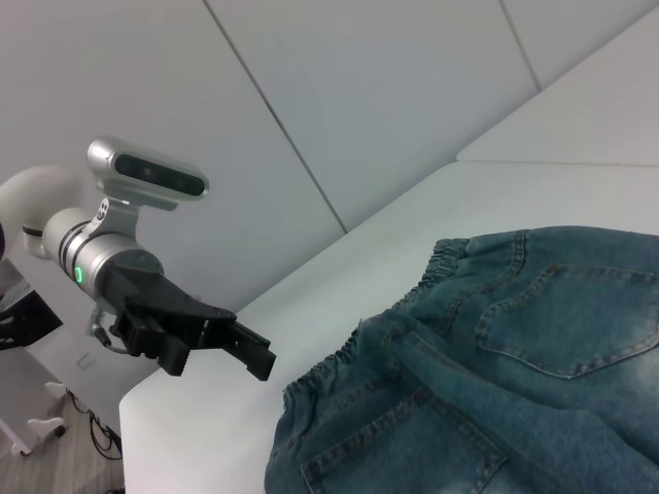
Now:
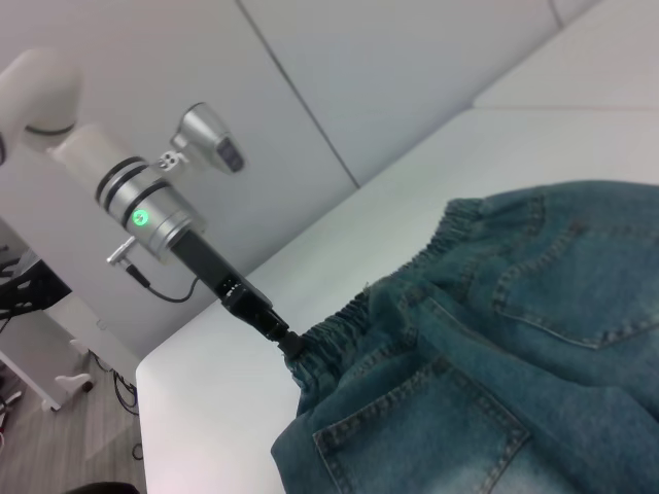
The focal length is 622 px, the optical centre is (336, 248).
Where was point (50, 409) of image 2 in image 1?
[20, 453]
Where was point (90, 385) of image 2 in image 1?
[62, 430]
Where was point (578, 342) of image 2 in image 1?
[553, 373]
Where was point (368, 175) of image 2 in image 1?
[355, 221]
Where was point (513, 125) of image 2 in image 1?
[496, 177]
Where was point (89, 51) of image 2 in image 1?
[97, 91]
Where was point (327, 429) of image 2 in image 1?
[314, 460]
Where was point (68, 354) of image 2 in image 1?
[43, 397]
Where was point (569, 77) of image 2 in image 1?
[550, 136]
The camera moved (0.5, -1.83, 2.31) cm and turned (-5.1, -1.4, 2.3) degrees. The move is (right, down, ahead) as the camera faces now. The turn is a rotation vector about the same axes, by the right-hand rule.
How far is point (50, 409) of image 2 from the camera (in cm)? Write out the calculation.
Same point in image 1: (20, 453)
Lens distortion: small
With the camera's turn undone = (20, 453) rotated by (5.1, 1.4, -2.3) degrees = (54, 403)
Parallax in y = 403 - 409 = -6 px, too small to triangulate
Depth by eye ≈ 262.3 cm
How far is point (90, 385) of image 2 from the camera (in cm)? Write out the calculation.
Same point in image 1: (62, 430)
Lens distortion: small
With the camera's turn undone = (62, 430) rotated by (5.1, 1.4, -2.3) degrees = (92, 380)
Parallax in y = 380 - 385 = -5 px, too small to triangulate
Depth by eye ≈ 259.1 cm
